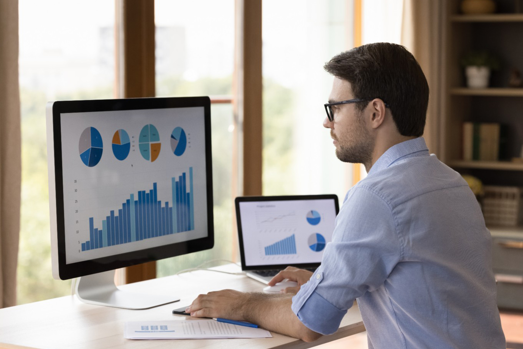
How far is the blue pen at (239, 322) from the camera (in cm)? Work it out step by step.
Edges: (215, 319), (258, 326)
Real size across the view ≈ 9.5 cm
Size in the image = sqrt((258 - 215)^2 + (326 - 319)^2) = 44 px
Focal length ≈ 1430 px
Depth = focal length * real size / size in the image = 1430 * 9.5 / 44 = 308.8 cm
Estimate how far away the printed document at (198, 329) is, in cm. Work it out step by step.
Edges: (124, 333), (268, 331)
Real size across the view ≈ 30.4 cm
Size in the image = sqrt((268 - 124)^2 + (333 - 331)^2) = 144 px
Depth = focal length * real size / size in the image = 1430 * 30.4 / 144 = 301.9 cm
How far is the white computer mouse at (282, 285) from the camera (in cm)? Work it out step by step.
Edges: (265, 292), (294, 281)
Real size across the view ≈ 8.4 cm
Size in the image = sqrt((294 - 265)^2 + (292 - 281)^2) = 31 px
Depth = focal length * real size / size in the image = 1430 * 8.4 / 31 = 387.5 cm
